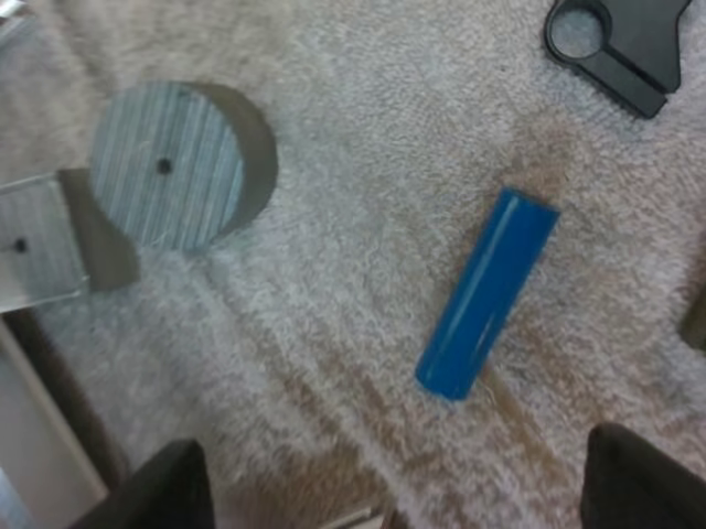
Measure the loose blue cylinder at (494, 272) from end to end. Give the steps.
Real span ≈ 6.5 cm
Endpoints: (434, 393), (533, 197)
Apparent span = √((533 − 434)² + (393 − 197)²) = 220 px
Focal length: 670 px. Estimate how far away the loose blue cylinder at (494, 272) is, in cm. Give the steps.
Depth = focal length × real span ÷ apparent span = 670 × 6.5 ÷ 220 = 19.8 cm
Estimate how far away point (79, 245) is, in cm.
21.0
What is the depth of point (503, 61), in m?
0.196
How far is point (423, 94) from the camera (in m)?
0.203
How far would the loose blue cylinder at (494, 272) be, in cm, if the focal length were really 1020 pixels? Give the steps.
Depth = focal length × real span ÷ apparent span = 1020 × 6.5 ÷ 220 = 30.1 cm
